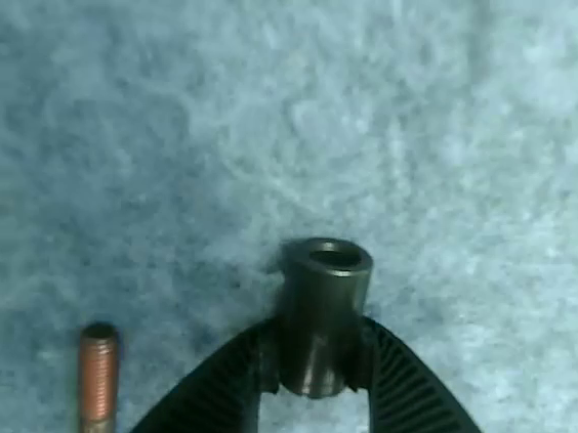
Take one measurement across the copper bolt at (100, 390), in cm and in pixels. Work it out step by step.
True size ~ 1.0 cm
Edge pixels: (78, 390), (117, 390)
Size in pixels = 117 - 78 = 39 px
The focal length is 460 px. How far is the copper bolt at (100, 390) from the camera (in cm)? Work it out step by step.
Depth = focal length * true size / size in pixels = 460 * 1.0 / 39 = 11.8 cm
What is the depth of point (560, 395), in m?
0.12
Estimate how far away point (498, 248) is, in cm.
10.6
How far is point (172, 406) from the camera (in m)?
0.09
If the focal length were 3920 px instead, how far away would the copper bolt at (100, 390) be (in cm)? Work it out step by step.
Depth = focal length * true size / size in pixels = 3920 * 1.0 / 39 = 100.5 cm
